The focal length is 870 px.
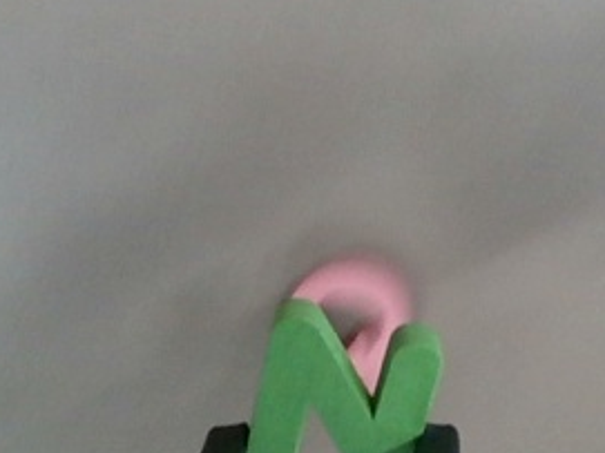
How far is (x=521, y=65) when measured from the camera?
206 millimetres

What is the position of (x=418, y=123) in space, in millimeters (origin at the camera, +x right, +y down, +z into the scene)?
(29, -26, 213)

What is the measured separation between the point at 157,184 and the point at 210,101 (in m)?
0.03

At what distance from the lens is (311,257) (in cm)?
22.7

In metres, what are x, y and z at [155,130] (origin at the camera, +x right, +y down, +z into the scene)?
(-0.036, -0.024, 0.218)

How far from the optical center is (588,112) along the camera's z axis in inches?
8.20

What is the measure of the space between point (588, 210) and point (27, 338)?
0.496ft

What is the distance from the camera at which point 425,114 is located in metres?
0.21

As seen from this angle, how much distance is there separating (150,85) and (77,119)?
2.0 centimetres

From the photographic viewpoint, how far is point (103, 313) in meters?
0.24

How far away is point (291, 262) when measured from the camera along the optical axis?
0.23 meters

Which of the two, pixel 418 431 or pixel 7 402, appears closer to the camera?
pixel 418 431

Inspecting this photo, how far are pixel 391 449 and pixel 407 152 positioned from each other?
82mm

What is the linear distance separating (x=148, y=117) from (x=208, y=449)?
0.310 feet

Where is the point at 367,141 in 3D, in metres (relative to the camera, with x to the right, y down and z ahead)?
(0.016, -0.021, 0.215)

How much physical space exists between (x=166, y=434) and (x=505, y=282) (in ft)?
0.34

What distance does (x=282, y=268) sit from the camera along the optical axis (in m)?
0.23

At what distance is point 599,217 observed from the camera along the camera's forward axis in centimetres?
21.8

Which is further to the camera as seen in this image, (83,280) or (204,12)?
(83,280)

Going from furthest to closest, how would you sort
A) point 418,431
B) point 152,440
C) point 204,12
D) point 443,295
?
point 152,440
point 443,295
point 204,12
point 418,431

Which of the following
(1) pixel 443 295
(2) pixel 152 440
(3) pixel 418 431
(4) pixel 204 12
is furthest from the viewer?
(2) pixel 152 440

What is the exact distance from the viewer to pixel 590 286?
0.23 metres
